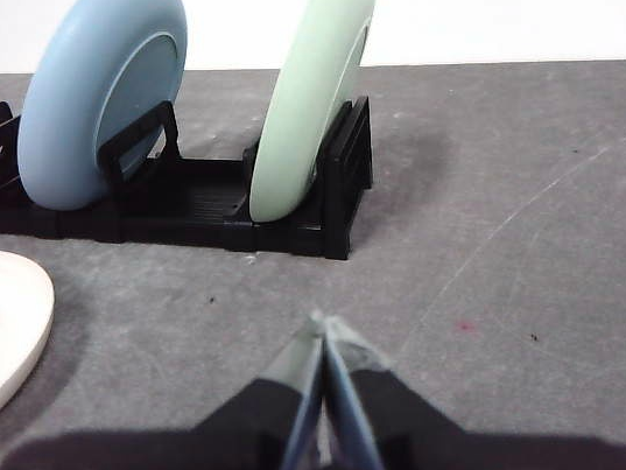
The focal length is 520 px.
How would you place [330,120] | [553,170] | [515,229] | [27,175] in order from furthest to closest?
[553,170], [515,229], [27,175], [330,120]

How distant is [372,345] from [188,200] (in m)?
0.230

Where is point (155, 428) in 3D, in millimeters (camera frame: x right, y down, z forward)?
(-78, 97, 266)

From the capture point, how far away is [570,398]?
0.254 metres

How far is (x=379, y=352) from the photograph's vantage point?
0.959 ft

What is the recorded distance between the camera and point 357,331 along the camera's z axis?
30.8cm

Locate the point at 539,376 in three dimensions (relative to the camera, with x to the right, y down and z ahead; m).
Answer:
(0.115, 0.072, 0.267)

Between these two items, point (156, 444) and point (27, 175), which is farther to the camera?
point (27, 175)

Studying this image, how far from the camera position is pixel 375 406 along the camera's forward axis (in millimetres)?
86

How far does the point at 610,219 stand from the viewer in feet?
1.229

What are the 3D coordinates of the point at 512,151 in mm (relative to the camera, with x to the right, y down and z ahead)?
(184, -78, 482)

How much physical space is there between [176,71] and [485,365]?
344 millimetres

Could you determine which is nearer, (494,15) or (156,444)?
(156,444)

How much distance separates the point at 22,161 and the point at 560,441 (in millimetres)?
363

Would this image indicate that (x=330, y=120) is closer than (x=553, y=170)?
Yes

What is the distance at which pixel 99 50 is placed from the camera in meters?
0.327

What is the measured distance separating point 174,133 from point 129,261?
0.139 meters

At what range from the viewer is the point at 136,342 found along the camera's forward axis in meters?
0.320

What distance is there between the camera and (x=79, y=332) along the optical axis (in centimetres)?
33.3

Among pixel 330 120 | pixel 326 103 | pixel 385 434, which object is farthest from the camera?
pixel 330 120

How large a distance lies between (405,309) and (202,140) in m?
0.351

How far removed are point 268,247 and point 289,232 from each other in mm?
23

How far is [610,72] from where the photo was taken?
0.628 meters
